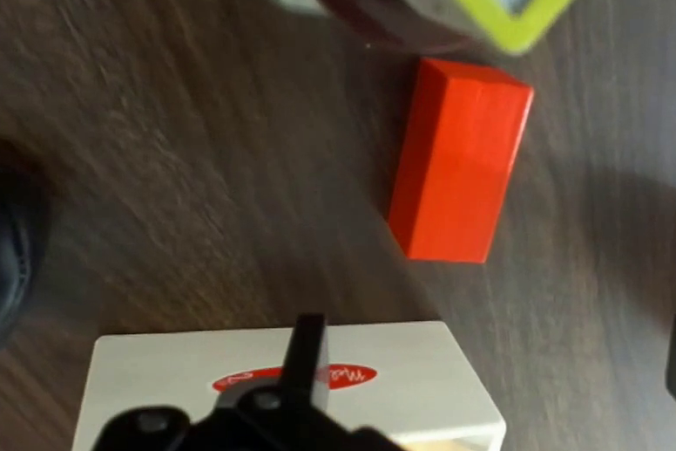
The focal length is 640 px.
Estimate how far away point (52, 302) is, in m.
0.219
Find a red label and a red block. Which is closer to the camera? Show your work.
Red label: at (346, 374), depth ≈ 22.7 cm
Red block: at (469, 111), depth ≈ 18.9 cm
Comparison: 18.9 < 22.7
Answer: red block
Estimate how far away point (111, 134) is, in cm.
19.7
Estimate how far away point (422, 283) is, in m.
0.255
